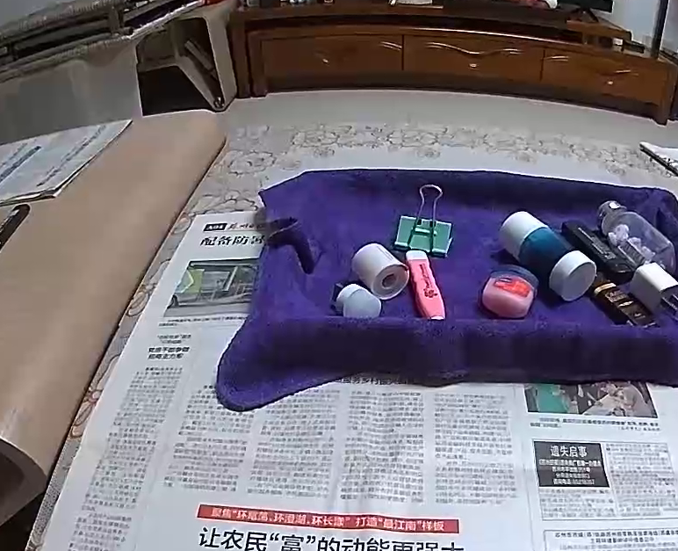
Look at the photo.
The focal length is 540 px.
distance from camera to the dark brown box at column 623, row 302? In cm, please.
Depth: 35.7 cm.
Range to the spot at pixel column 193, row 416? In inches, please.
The depth is 12.2 in.
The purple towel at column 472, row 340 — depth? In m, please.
I'd estimate 0.307 m.
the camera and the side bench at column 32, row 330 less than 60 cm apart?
yes
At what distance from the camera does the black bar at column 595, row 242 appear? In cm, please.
It's 41.8 cm away.
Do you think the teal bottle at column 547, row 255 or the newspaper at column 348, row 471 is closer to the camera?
The newspaper is the nearer one.
